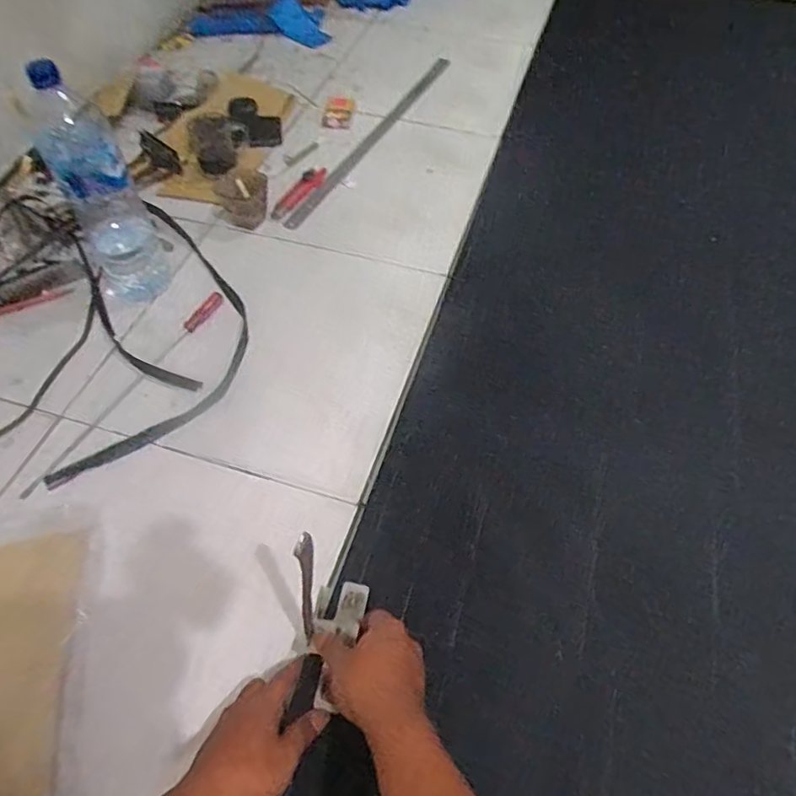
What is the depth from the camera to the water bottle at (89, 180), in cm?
76.9
